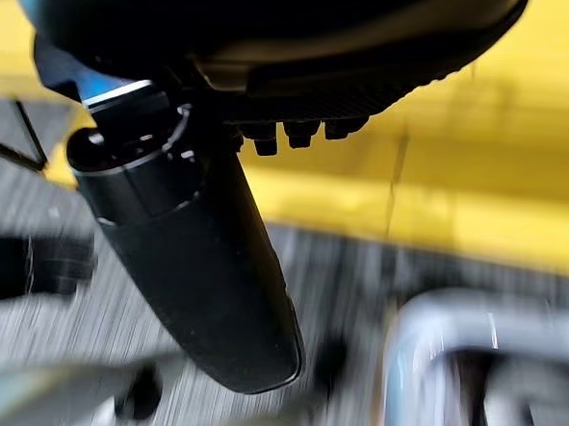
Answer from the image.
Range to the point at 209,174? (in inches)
2.4 inches
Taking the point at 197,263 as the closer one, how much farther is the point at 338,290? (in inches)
22.9 inches
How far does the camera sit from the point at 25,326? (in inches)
31.9 inches
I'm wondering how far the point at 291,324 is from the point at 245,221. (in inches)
1.6 inches
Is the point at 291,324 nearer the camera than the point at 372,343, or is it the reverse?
the point at 291,324
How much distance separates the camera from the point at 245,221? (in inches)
2.7 inches
